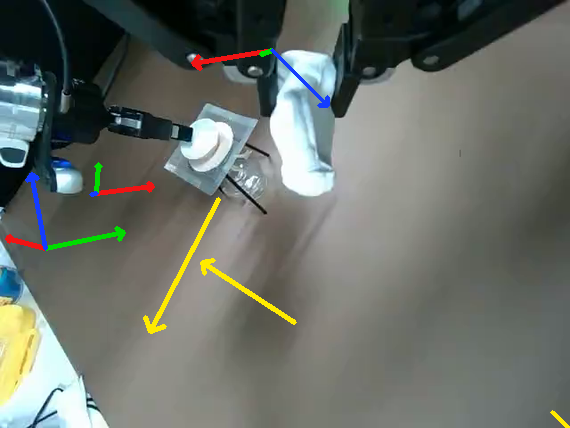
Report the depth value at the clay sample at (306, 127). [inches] ~5.3 inches
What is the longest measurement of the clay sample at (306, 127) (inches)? ~2.4 inches
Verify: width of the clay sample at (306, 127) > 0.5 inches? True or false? true
